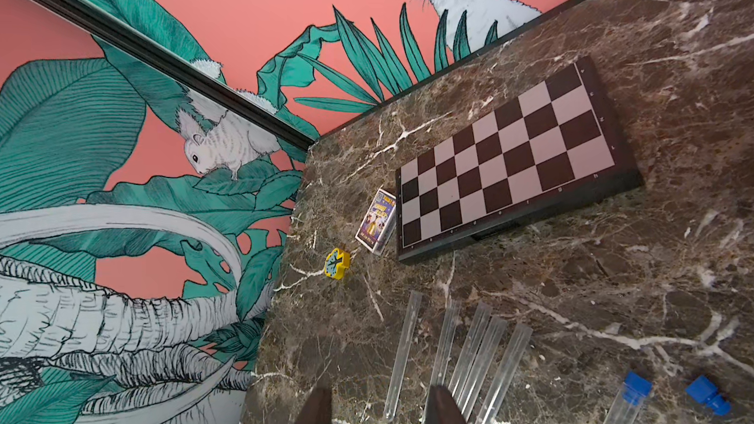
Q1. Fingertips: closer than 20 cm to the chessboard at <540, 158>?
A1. No

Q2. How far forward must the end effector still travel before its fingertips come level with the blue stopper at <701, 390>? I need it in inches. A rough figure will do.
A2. About 4 in

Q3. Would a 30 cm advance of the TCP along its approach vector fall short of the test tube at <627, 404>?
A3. No

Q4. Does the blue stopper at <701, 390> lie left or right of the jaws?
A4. Right

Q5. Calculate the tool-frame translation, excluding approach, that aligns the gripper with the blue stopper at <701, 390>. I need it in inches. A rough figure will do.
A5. Right: 9 in / down: 5 in

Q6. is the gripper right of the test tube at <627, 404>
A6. No

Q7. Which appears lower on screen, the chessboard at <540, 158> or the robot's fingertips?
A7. The robot's fingertips

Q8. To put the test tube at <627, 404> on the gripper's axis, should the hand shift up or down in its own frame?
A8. Down

